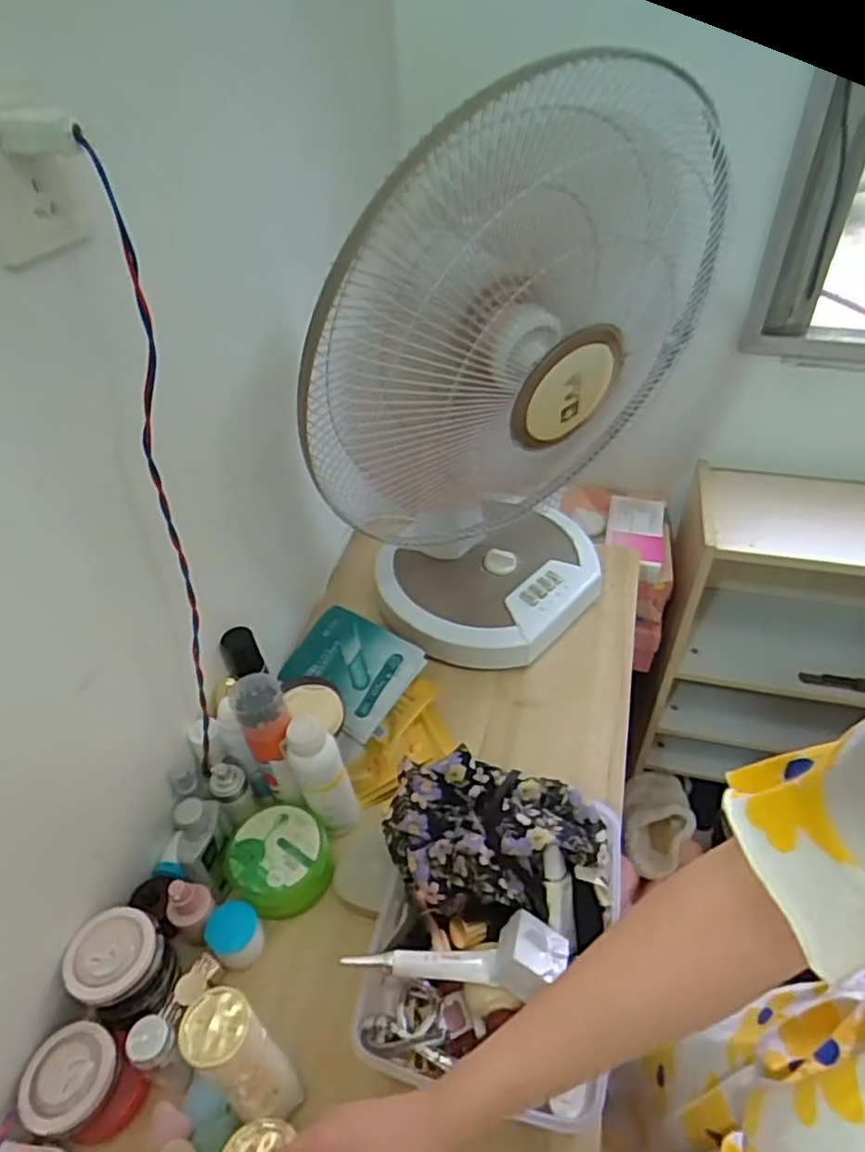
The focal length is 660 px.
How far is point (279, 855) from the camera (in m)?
0.640
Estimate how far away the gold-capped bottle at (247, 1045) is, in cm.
47.1
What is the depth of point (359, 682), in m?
0.844
